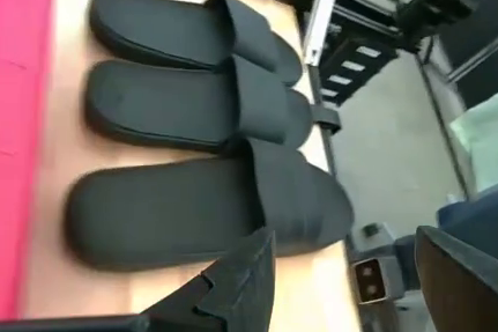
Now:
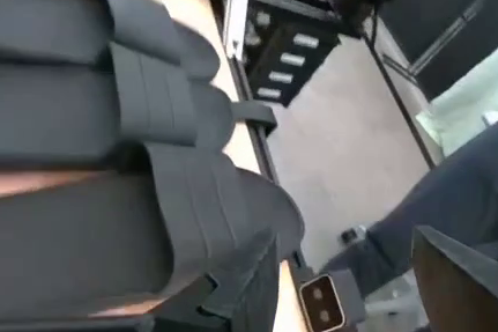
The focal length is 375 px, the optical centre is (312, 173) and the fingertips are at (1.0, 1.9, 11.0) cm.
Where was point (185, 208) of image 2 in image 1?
[276, 193]
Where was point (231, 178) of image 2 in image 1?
[305, 172]
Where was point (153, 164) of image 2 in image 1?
[254, 155]
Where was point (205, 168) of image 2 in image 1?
[289, 162]
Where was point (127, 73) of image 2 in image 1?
[246, 81]
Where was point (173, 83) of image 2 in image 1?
[275, 90]
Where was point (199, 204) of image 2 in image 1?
[286, 191]
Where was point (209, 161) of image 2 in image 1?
[292, 157]
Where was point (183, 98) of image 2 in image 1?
[280, 103]
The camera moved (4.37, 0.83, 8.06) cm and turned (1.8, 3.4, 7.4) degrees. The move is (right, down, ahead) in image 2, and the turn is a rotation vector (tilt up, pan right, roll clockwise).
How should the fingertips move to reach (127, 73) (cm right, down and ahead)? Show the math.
Match in image 1: (246, 81)
Lens distortion: small
With the camera's turn undone = (246, 81) rotated by (-1.8, -3.4, -7.4) degrees = (213, 103)
Shift in x = 213 − 127 = 86 px
Pixels from centre = 213 − 312 = -99 px
Depth = (focal length × move right − pixels from centre × move ahead) ÷ shift = (375 × 4.37 − (-99) × 8.06) ÷ 86 = (1638.75 − (-797.94)) ÷ 86 = 2436.69 ÷ 86 = 28.3 cm
Right of the camera = (x − centre x) × depth ÷ focal length = (127 − 312) × 28.3 ÷ 375 = -14.0 cm
Down from the camera = (y − centre y) × depth ÷ focal length = (73 − 173) × 28.3 ÷ 375 = -7.5 cm
Offset = (right, down, depth) − fingertips = (-14.0, -7.5, 28.3) − (1.0, 1.9, 11.0) = (-15.0, -9.4, 17.3) cm
Between the fingers? no
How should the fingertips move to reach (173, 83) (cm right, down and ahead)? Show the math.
Match in image 1: (275, 90)
Lens distortion: small
With the camera's turn undone = (275, 90) rotated by (-1.8, -3.4, -7.4) degrees = (243, 108)
Shift in x = 243 − 173 = 70 px
Pixels from centre = 243 − 312 = -69 px
Depth = (focal length × move right − pixels from centre × move ahead) ÷ shift = (375 × 4.37 − (-69) × 8.06) ÷ 70 = (1638.75 − (-556.14)) ÷ 70 = 2194.89 ÷ 70 = 31.4 cm
Right of the camera = (x − centre x) × depth ÷ focal length = (173 − 312) × 31.4 ÷ 375 = -11.6 cm
Down from the camera = (y − centre y) × depth ÷ focal length = (83 − 173) × 31.4 ÷ 375 = -7.5 cm
Offset = (right, down, depth) − fingertips = (-11.6, -7.5, 31.4) − (1.0, 1.9, 11.0) = (-12.6, -9.4, 20.4) cm
Between the fingers? no
